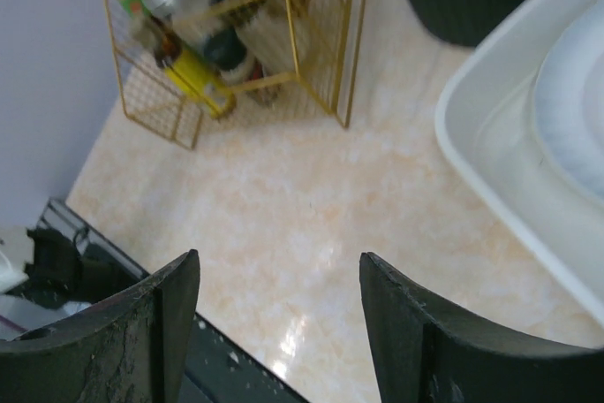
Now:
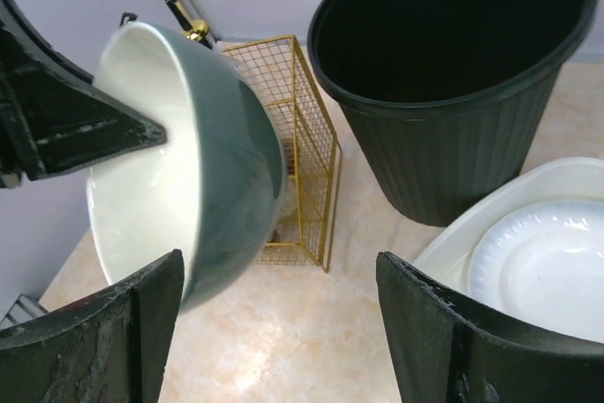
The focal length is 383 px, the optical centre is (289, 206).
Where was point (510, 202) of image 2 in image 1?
out of view
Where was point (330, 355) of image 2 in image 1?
[350, 224]
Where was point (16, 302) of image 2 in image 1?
[47, 206]
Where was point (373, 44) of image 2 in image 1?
out of view
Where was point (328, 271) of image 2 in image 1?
[347, 128]
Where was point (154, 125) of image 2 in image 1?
out of view
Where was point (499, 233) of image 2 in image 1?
[586, 28]
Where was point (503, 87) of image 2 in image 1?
out of view
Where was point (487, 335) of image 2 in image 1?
on the gripper
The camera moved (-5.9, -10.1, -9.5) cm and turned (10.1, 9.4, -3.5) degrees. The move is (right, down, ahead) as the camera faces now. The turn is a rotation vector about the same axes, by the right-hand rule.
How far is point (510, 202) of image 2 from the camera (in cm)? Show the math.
Same point in image 1: out of view, so can't triangulate
Depth ~ 44.0 cm
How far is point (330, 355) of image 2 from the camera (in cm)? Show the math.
Same point in image 1: (350, 224)
Lens distortion: small
Without the rotation = (350, 224) rotated by (-10.1, -9.4, 3.5) degrees = (284, 294)
Shift in y = 294 - 355 = -61 px
Pixels from centre = 294 - 206 = 88 px
Depth = (focal length * move down - pixels from centre * move ahead) / shift = (383 * (-10.1) - 88 * (-9.5)) / (-61) = (-3868.3 - (-836)) / (-61) = -3032.3 / (-61) = 49.7 cm
